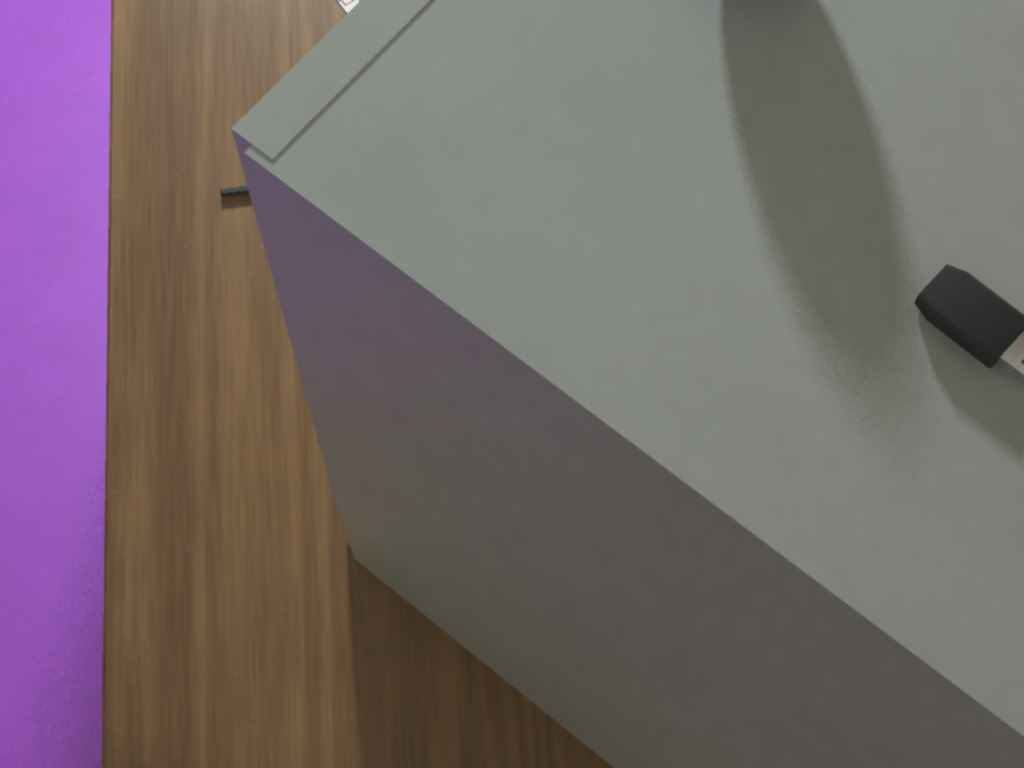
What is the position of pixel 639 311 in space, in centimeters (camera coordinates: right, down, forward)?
(3.7, -2.1, 55.4)

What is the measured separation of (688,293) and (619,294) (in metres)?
0.020

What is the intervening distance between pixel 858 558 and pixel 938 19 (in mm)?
178

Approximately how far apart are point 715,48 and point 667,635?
205 millimetres

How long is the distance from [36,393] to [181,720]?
1022 mm

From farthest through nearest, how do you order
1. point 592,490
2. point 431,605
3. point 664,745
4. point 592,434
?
point 431,605, point 664,745, point 592,490, point 592,434

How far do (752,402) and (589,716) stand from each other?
1.121 feet

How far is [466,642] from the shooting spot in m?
0.912

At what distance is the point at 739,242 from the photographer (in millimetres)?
562

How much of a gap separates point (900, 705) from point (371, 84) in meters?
0.243

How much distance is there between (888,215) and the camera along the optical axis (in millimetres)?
565

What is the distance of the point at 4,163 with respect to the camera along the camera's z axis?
6.477 feet

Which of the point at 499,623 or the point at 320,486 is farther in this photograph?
the point at 320,486

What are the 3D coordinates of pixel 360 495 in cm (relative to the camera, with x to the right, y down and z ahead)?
(-6.5, 4.8, 82.5)

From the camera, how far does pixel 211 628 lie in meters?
0.929

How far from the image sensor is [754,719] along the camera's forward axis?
0.670 meters

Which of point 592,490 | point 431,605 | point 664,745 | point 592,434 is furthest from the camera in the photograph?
point 431,605

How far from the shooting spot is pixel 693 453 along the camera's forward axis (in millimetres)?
536

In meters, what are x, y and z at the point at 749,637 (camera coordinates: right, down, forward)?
(0.075, 0.080, 0.602)

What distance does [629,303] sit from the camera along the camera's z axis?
55.5 cm

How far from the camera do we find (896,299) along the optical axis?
555 millimetres

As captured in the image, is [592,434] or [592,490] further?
[592,490]
